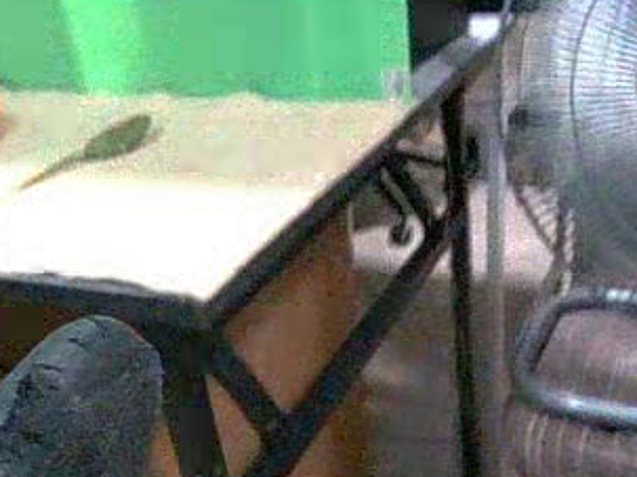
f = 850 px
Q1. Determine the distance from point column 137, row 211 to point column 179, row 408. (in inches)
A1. 4.9 inches

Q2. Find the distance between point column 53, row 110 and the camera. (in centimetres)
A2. 75.9 centimetres

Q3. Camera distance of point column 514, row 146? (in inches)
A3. 31.2 inches

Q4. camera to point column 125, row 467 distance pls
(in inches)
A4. 3.5 inches

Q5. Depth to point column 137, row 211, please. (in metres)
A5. 0.536 metres

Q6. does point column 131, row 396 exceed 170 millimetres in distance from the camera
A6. no

